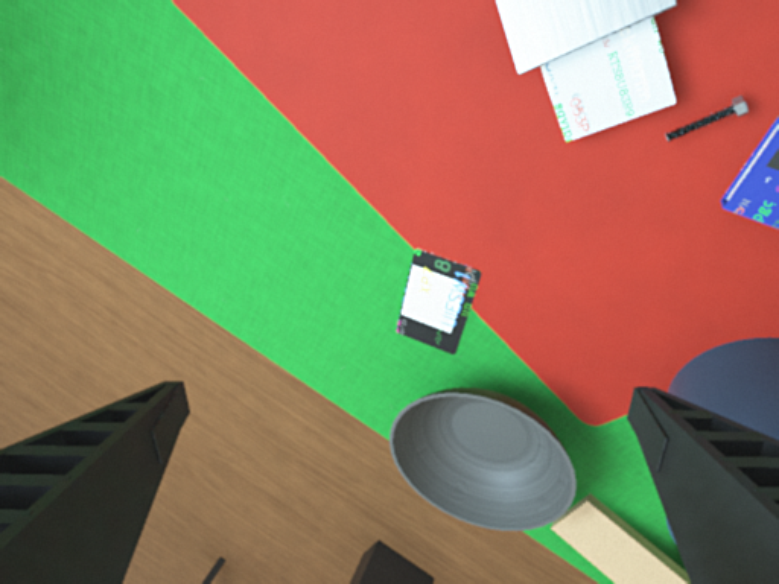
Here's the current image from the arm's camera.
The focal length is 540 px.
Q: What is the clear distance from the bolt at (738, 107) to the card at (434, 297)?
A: approx. 5.8 inches
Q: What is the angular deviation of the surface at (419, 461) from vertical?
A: approx. 34 degrees
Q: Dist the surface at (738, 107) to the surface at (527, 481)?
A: approx. 13.0 inches
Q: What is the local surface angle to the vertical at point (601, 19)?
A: approx. 77 degrees
